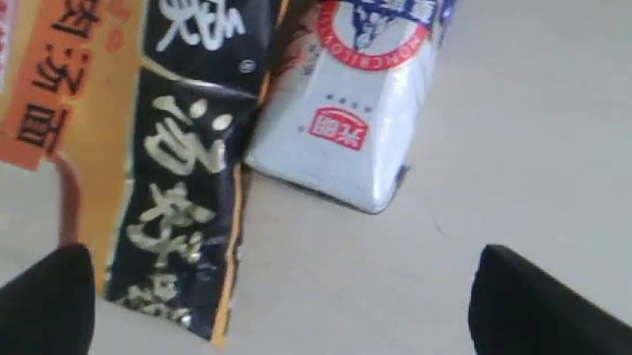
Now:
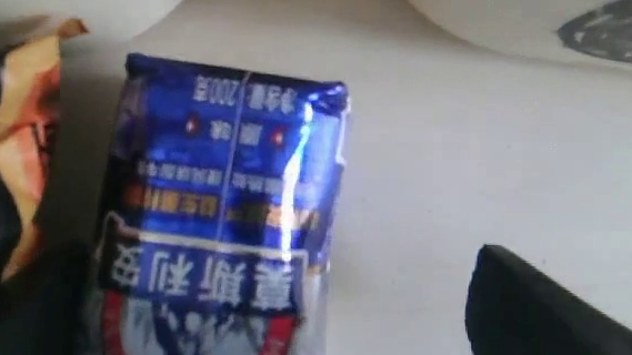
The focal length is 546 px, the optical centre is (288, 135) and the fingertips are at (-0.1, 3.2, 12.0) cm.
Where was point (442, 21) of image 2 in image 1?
out of view
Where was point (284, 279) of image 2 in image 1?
[429, 6]
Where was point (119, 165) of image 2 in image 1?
out of view
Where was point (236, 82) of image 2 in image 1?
out of view
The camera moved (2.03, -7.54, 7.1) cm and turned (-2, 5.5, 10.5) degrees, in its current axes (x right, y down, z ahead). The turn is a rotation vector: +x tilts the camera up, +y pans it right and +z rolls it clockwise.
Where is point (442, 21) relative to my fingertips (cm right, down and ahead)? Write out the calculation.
Same point in image 1: out of view, so can't triangulate
Depth ≈ 13.8 cm
Right of the camera = (x - centre x) × depth / focal length = (442 - 288) × 13.8 / 546 = 3.9 cm
Down from the camera = (y - centre y) × depth / focal length = (21 - 135) × 13.8 / 546 = -2.9 cm
Offset = (right, down, depth) - fingertips = (3.9, -2.9, 13.8) - (-0.1, 3.2, 12.0) = (4.0, -6.1, 1.8) cm
If I closed now, would that point be between the fingertips? no
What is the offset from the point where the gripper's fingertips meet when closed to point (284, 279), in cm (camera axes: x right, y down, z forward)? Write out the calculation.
Same point in image 1: (429, 6)
Lens distortion: small
With the camera's turn undone = (429, 6) rotated by (2, -5.5, -10.5) degrees = (348, -30)
Shift in y = -30 - 279 = -309 px
Pixels from centre = -30 - 135 = -165 px
Depth = (focal length × move down - pixels from centre × move ahead) / shift = (546 × (-7.54) - (-165) × 7.1) / (-309) = (-4116.84 - (-1171.5)) / (-309) = -2945.34 / (-309) = 9.5 cm
Right of the camera = (x - centre x) × depth / focal length = (284 - 288) × 9.5 / 546 = -0.1 cm
Down from the camera = (y - centre y) × depth / focal length = (279 - 135) × 9.5 / 546 = 2.5 cm
Offset = (right, down, depth) - fingertips = (-0.1, 2.5, 9.5) - (-0.1, 3.2, 12.0) = (0.0, -0.7, -2.5) cm
If I closed now, would that point be between the fingertips? maybe
